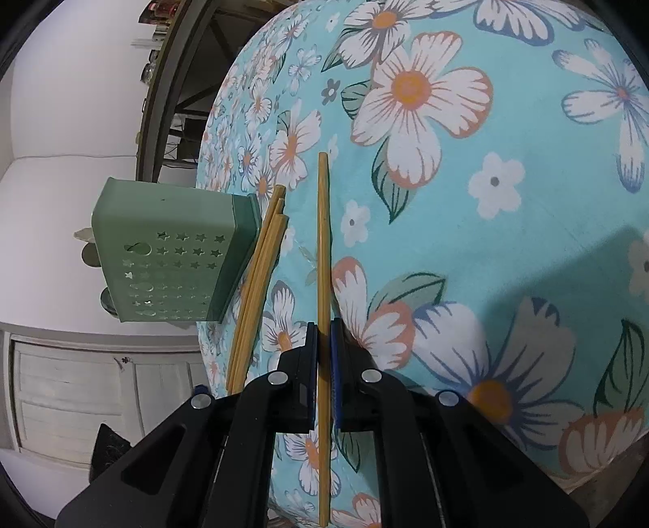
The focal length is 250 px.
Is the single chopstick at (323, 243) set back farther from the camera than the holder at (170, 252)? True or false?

false

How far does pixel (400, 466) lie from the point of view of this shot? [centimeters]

4.4 cm

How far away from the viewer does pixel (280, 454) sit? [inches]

6.1 in

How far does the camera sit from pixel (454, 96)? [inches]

2.4 in

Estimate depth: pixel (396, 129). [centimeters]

8.3 cm

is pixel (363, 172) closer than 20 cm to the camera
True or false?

true

